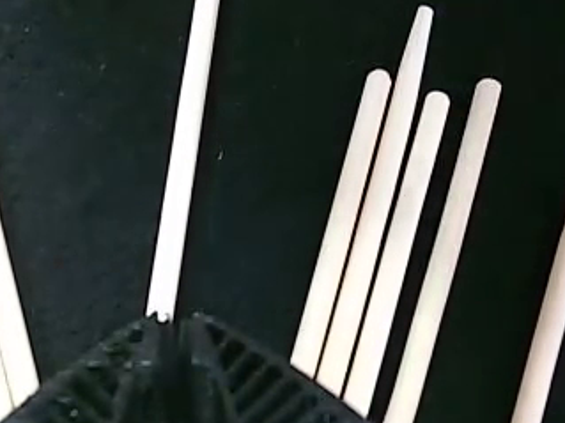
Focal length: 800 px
[request] Say how far pixel (340, 338) is from pixel (390, 177).
1) 0.9 inches
2) 4.6 inches
3) 2.6 inches
4) 1.5 inches
[reply] 4) 1.5 inches
[request] Say how far pixel (22, 137) is from pixel (36, 282).
[reply] 1.3 inches.
[request] Say how far pixel (549, 346) is from pixel (560, 117).
1) 2.1 inches
2) 1.1 inches
[reply] 1) 2.1 inches
[request] depth of pixel (340, 338)
1) 14.6 inches
2) 6.7 inches
3) 3.1 inches
[reply] 2) 6.7 inches
[request] So how far away from us is pixel (390, 177) in this picture?
1) 14.3 inches
2) 7.2 inches
[reply] 2) 7.2 inches
[request] Report the depth value at pixel (22, 137).
1) 6.8 inches
2) 4.1 inches
[reply] 1) 6.8 inches
